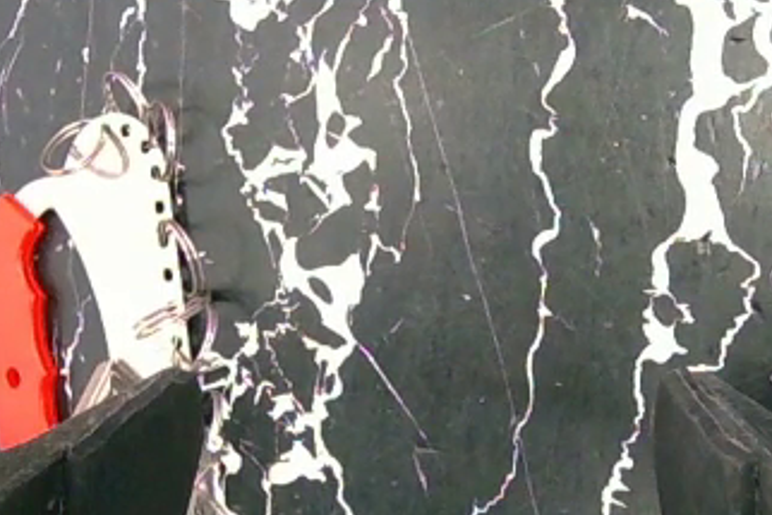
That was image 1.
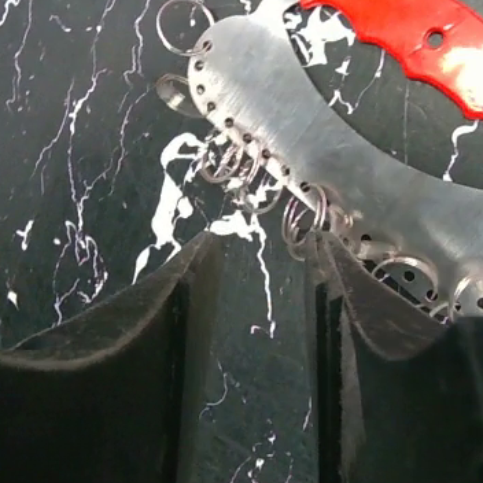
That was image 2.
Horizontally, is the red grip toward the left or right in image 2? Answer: Right.
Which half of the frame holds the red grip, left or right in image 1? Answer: Left.
